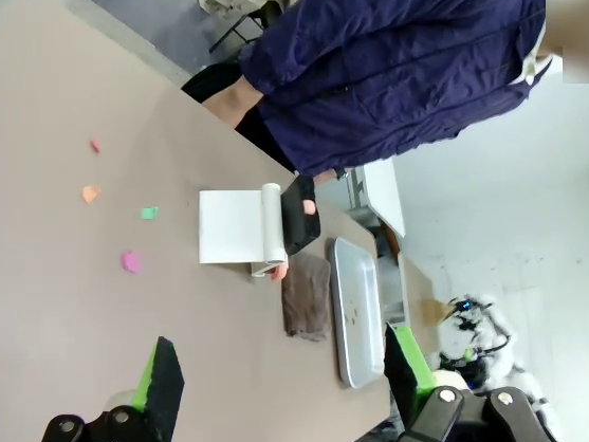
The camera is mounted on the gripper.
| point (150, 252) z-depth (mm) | 414 |
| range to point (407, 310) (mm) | 2068 |
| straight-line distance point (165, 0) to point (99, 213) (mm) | 1817 |
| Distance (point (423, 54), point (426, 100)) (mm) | 97 |
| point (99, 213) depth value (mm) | 363 |
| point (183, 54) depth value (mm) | 1946 |
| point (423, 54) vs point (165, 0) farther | point (165, 0) |
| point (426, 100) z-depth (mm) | 712 |
